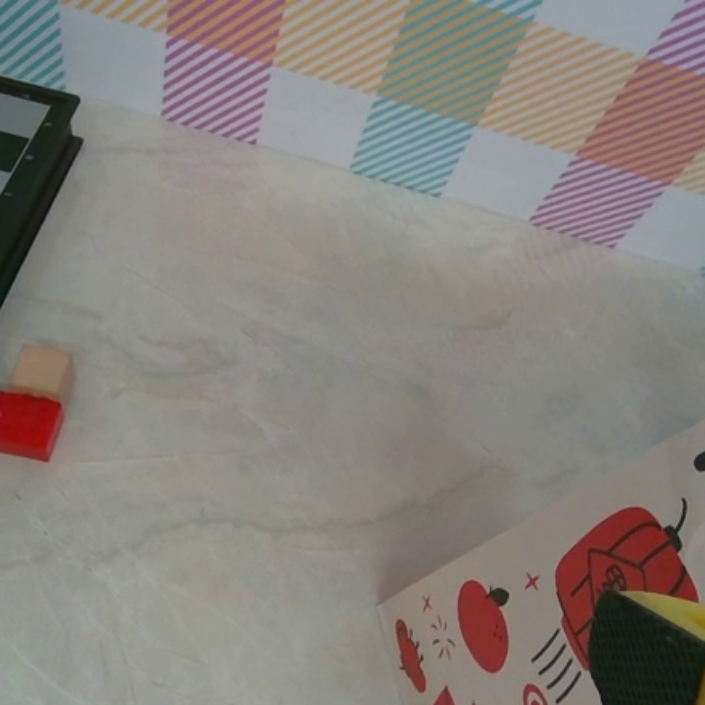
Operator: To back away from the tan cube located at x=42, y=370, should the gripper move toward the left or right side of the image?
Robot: Right
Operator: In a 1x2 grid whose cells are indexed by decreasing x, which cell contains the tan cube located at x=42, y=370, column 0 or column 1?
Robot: Column 1
